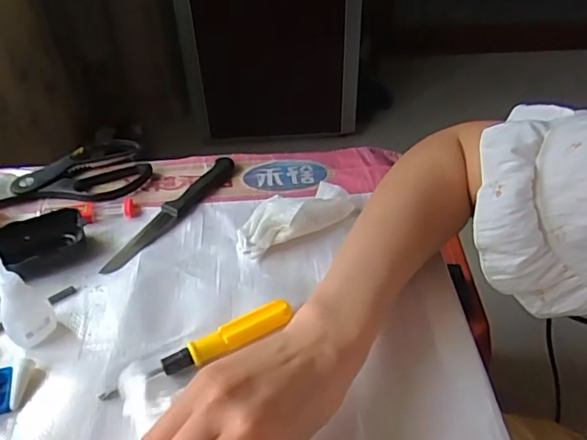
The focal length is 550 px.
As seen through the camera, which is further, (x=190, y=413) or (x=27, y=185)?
(x=27, y=185)

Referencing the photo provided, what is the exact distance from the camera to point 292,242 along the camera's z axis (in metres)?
0.482

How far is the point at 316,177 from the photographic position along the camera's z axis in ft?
1.862

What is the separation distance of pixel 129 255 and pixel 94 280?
0.037 meters

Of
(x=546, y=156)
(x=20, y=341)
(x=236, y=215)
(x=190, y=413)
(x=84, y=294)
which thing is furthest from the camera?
(x=236, y=215)

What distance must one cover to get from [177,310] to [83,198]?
0.177 meters

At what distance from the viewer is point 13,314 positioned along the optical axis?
392 mm

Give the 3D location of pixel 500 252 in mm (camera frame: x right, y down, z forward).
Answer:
(140, 22, 369)

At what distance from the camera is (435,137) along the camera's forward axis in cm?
48.2

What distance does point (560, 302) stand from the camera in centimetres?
40.1

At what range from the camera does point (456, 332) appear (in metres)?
0.427

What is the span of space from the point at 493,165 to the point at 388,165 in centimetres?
21.4

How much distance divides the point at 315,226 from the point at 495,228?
0.558 feet

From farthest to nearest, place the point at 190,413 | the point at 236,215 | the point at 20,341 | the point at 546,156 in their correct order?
the point at 236,215
the point at 20,341
the point at 546,156
the point at 190,413

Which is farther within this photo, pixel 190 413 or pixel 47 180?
pixel 47 180

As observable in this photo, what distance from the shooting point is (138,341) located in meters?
0.409

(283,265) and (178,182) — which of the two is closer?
(283,265)

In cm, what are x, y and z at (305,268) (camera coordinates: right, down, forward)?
(1.1, 4.2, 47.0)

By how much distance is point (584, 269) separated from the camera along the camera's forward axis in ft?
1.226

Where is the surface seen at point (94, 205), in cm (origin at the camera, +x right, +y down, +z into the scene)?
(-18.8, -1.3, 51.6)

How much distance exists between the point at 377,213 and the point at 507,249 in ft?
0.310

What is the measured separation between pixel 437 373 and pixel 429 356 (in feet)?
0.052

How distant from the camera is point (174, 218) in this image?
0.513 metres
